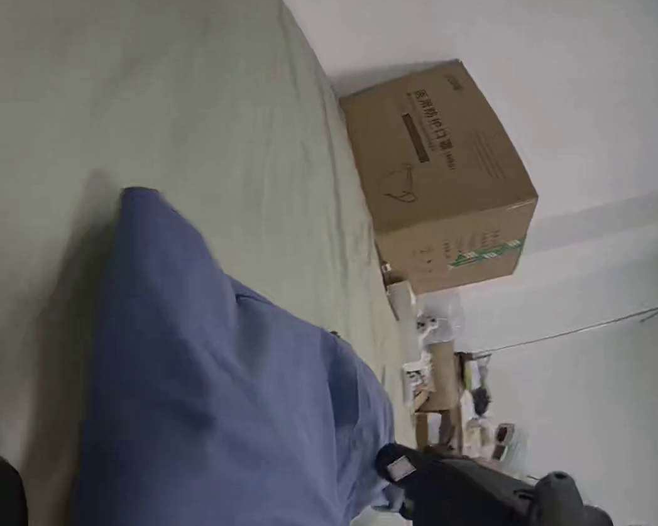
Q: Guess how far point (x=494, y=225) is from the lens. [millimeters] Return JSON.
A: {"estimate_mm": 1018}
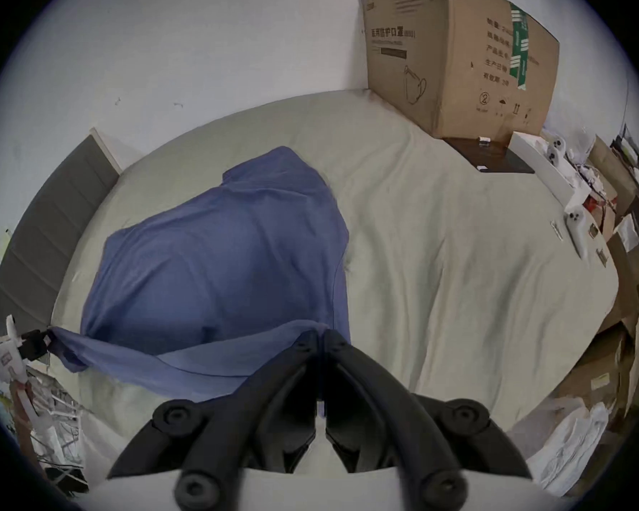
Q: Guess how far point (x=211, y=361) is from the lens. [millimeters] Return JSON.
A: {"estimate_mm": 154}
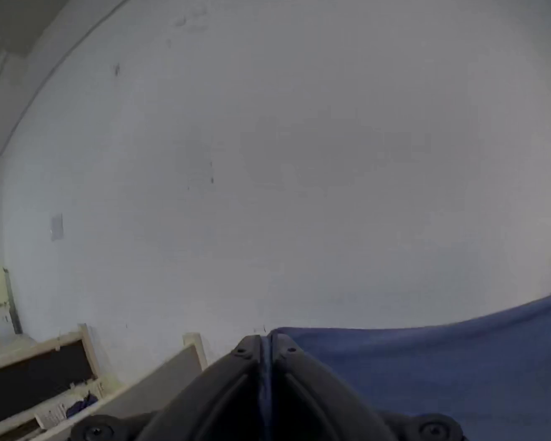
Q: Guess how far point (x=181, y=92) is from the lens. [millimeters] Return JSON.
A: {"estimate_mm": 893}
